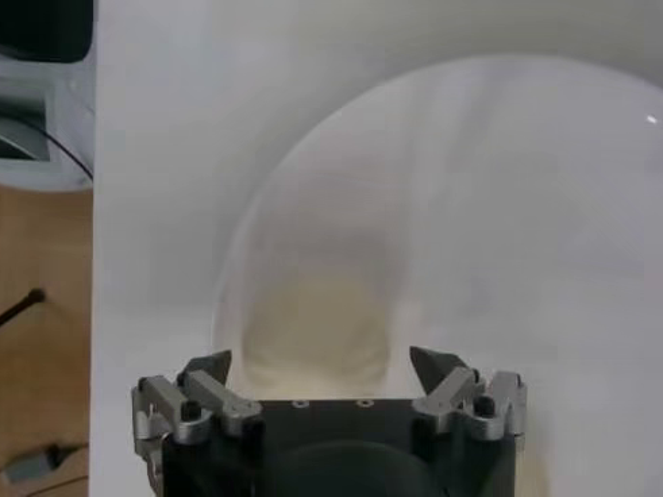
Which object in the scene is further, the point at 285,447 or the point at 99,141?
the point at 99,141

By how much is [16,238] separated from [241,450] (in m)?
1.08

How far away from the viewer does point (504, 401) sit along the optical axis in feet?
0.52

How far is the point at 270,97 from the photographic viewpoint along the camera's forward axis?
0.25 meters

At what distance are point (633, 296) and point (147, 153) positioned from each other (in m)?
0.29

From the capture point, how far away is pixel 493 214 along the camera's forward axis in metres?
0.25

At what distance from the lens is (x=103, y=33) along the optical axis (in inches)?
9.83

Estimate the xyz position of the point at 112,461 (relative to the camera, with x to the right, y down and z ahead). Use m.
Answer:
(-0.137, 0.133, 0.265)

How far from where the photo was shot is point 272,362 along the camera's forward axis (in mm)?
252

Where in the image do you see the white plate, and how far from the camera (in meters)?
(569, 203), 0.250 meters

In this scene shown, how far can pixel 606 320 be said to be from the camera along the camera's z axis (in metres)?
0.26

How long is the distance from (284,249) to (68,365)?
0.98 meters

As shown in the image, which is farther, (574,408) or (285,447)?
(574,408)

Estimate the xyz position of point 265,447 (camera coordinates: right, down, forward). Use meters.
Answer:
(-0.021, 0.064, 0.140)

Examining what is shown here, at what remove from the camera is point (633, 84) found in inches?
9.14

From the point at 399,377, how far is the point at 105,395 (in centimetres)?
17.8

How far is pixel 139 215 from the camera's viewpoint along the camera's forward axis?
256 mm

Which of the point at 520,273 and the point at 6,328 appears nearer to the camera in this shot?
the point at 520,273
